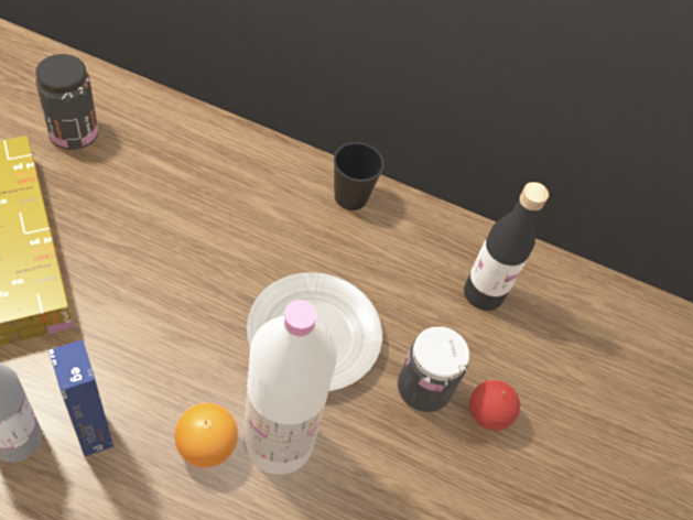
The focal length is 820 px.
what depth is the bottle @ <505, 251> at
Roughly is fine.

105 cm.

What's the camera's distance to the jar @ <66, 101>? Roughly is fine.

114 cm.

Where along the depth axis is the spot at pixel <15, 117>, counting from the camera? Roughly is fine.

125 cm.

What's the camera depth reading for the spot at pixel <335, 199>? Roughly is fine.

124 cm.

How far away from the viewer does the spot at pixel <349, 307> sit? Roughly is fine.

112 cm.

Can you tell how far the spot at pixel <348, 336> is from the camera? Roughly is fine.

111 cm.

